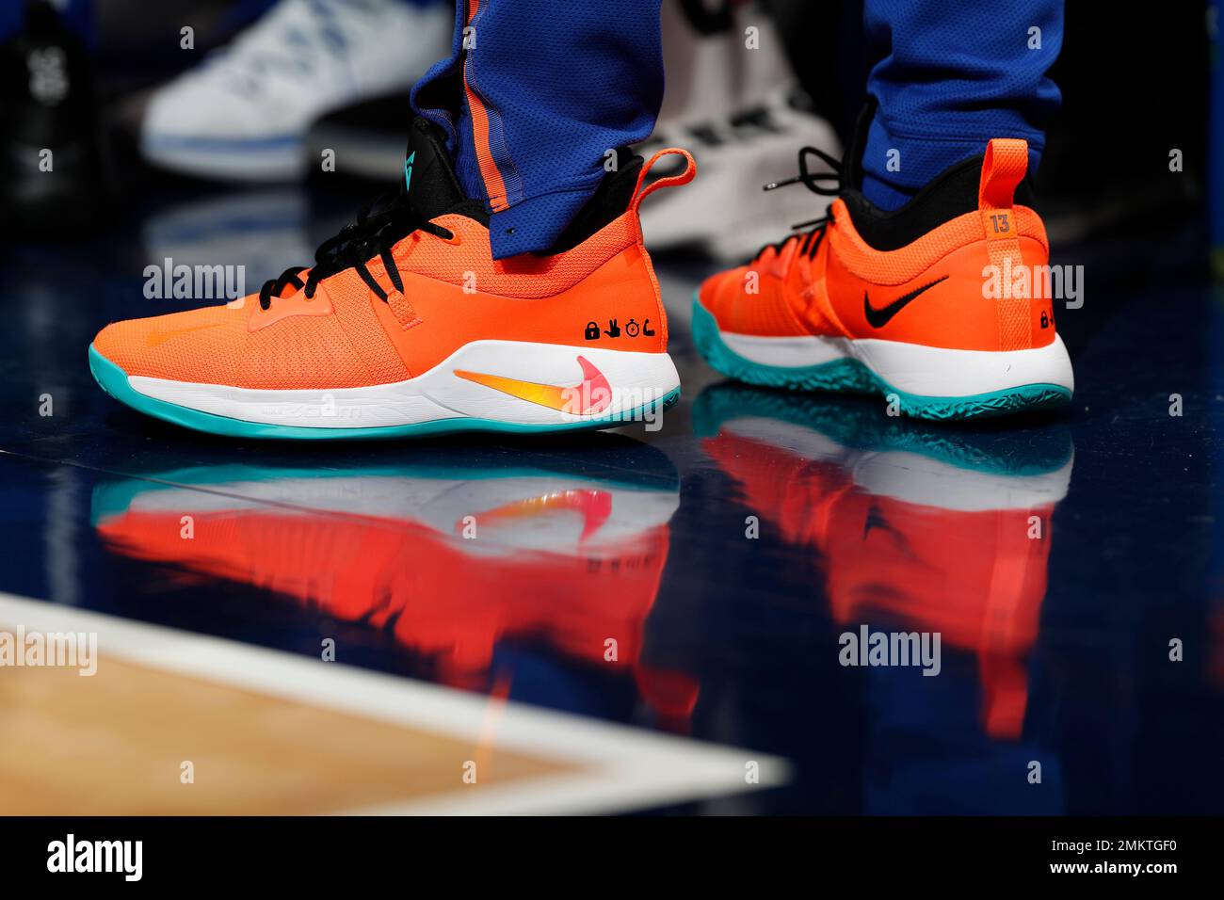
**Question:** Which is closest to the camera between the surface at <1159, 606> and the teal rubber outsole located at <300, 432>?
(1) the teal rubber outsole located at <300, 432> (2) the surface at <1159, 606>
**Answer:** 2

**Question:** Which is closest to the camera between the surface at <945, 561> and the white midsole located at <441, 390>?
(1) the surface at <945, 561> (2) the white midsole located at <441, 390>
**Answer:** 1

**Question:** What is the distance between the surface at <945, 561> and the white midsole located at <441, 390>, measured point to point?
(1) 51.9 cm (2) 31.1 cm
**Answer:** 2

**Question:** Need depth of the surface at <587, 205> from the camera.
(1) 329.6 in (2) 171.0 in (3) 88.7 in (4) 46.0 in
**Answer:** 4

